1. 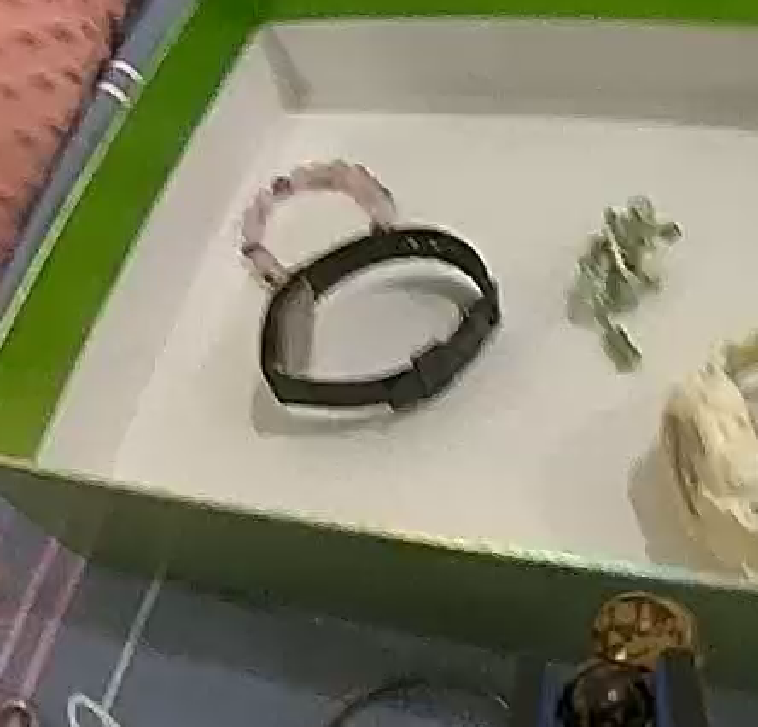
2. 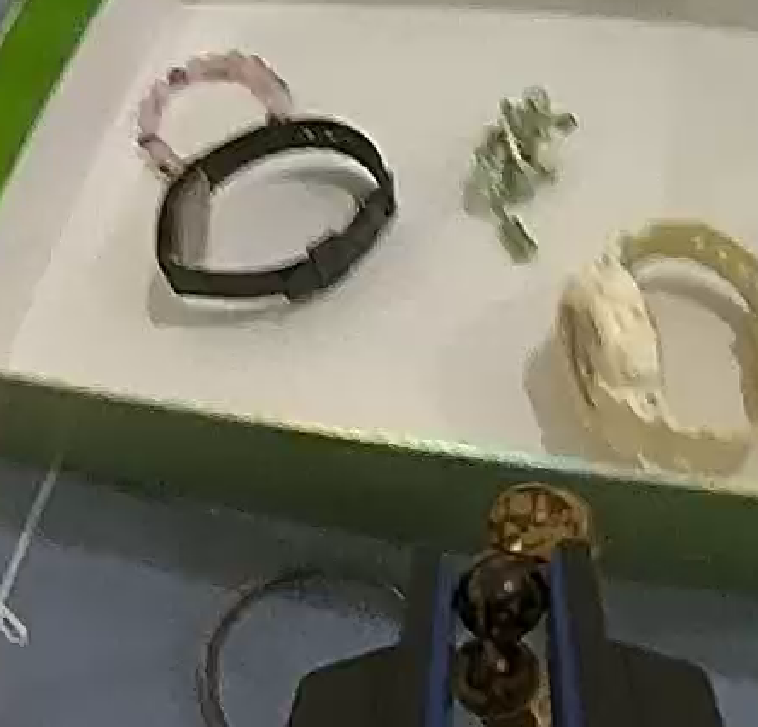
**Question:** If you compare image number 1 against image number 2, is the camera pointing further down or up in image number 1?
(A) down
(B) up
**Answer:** (B)

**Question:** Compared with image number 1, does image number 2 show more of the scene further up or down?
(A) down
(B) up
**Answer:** (A)

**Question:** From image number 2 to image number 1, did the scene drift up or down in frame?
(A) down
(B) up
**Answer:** (A)

